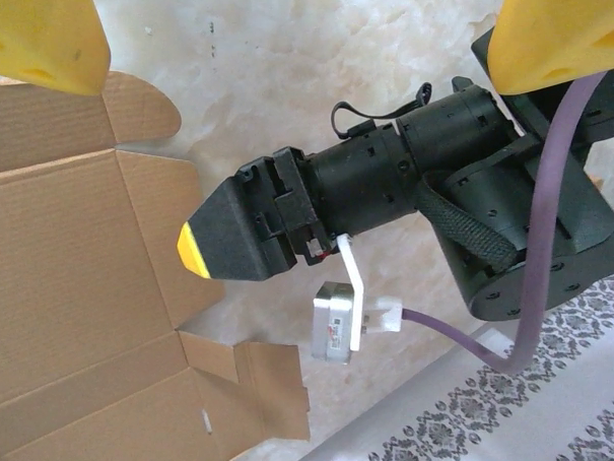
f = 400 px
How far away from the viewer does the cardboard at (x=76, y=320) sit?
11.0 inches.

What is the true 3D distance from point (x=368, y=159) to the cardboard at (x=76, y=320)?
9.0 inches.

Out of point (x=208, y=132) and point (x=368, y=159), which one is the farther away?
Point (x=208, y=132).

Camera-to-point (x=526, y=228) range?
6.5 inches.

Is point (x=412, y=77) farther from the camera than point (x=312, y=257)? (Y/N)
Y.

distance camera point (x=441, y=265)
19.5 inches.

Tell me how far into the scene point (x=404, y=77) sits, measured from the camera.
13.8 inches.

